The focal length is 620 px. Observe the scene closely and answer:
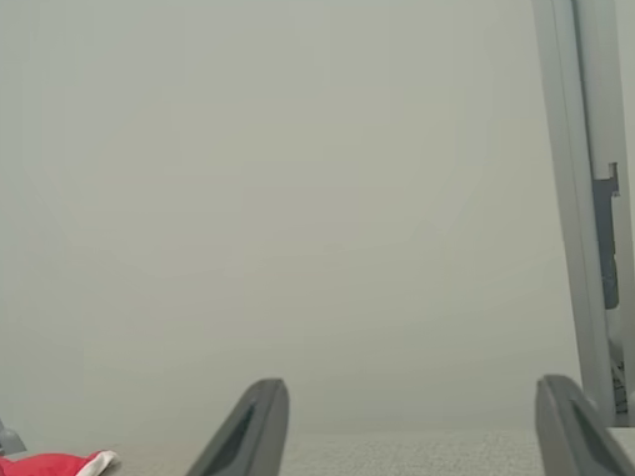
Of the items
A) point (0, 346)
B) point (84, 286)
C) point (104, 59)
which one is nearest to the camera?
point (104, 59)

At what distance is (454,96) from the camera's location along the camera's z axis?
64.1cm

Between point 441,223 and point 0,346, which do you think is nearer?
point 441,223

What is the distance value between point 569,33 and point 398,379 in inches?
16.42

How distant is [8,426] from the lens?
104.3 cm

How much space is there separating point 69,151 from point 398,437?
0.61 meters

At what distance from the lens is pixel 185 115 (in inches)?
30.42

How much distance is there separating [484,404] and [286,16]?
18.89 inches

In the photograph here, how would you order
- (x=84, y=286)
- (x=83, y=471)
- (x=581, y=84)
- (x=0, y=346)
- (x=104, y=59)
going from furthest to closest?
1. (x=0, y=346)
2. (x=84, y=286)
3. (x=104, y=59)
4. (x=581, y=84)
5. (x=83, y=471)

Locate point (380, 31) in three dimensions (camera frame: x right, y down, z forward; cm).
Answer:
(6.6, -20.7, 66.0)

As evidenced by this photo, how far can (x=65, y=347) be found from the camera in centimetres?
94.5

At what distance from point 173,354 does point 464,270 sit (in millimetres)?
428

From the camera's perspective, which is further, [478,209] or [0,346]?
[0,346]

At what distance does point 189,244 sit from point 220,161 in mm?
117

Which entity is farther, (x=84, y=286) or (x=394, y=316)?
(x=84, y=286)

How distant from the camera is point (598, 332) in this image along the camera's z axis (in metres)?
0.63

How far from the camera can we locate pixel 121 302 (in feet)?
2.88

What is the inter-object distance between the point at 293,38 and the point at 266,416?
0.65 metres

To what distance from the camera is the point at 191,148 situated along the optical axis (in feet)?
2.56

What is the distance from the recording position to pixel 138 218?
0.83 meters

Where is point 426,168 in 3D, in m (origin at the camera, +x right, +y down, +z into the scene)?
(0.117, -0.074, 0.666)

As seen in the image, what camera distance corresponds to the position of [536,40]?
0.60 meters

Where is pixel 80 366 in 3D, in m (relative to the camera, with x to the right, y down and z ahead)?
(-0.349, 0.193, 0.942)
